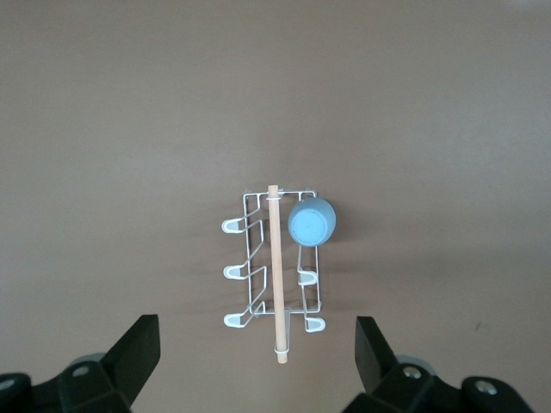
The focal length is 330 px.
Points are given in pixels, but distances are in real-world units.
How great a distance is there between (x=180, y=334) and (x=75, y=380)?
596mm

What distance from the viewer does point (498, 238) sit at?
0.606 meters

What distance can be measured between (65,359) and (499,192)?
2.950 feet

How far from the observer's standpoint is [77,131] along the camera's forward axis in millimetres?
631

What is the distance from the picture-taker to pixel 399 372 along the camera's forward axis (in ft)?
0.359

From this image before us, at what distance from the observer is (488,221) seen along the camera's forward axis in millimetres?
604

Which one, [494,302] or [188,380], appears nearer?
[494,302]

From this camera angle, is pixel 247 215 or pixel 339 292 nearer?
pixel 247 215

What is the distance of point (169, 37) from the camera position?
1.995ft

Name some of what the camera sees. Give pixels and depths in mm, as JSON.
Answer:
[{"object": "rack", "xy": [307, 278], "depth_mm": 477}]

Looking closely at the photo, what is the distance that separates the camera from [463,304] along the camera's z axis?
61.9 centimetres

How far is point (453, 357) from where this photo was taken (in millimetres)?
628

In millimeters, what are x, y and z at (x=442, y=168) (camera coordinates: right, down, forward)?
(297, -76, 601)

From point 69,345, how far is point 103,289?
0.141 metres

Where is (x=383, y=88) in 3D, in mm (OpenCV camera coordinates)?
(189, -219, 595)

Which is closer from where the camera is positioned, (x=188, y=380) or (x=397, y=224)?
(x=397, y=224)

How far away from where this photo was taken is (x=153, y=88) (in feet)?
2.025

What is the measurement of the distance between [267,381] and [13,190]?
2.043ft
